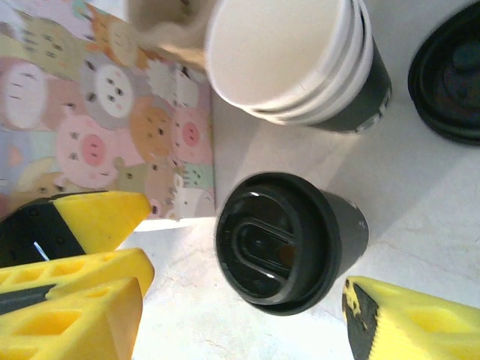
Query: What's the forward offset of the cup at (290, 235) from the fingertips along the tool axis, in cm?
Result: 6.4 cm
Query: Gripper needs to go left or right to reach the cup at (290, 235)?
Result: right
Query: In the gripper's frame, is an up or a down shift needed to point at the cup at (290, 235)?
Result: down
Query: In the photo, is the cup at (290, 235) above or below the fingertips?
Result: above
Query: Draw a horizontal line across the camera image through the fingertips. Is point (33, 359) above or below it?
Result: below
